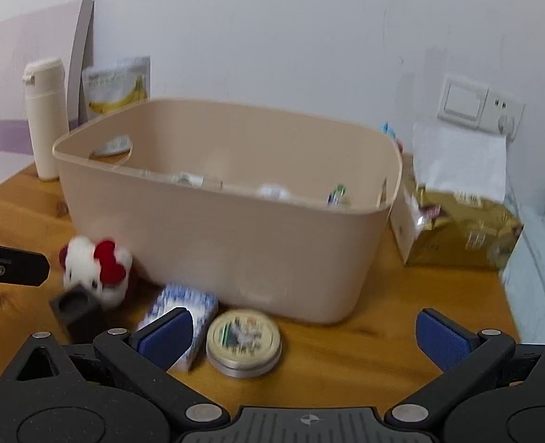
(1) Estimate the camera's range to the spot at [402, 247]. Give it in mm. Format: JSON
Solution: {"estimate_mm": 361}
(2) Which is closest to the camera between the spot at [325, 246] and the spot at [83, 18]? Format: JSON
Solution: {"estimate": "spot at [325, 246]"}
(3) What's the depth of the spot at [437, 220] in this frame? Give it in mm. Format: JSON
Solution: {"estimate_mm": 316}
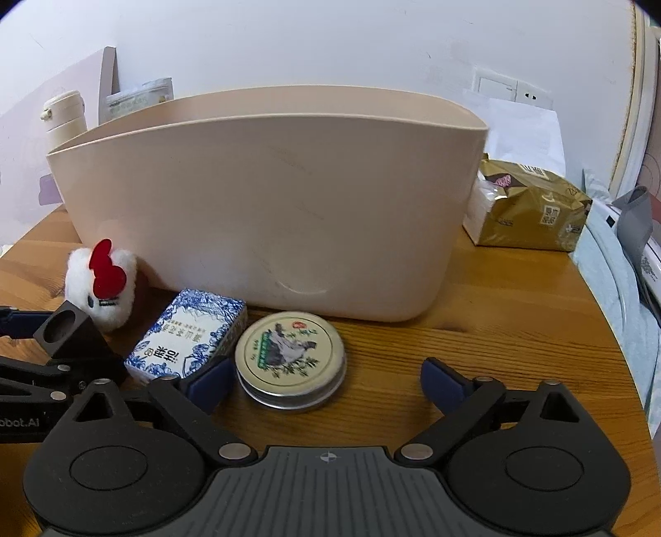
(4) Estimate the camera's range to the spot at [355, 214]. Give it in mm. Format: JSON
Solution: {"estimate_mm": 123}
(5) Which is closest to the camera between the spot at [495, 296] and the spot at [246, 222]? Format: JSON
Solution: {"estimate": "spot at [246, 222]"}
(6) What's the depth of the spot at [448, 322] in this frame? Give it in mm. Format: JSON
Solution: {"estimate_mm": 184}
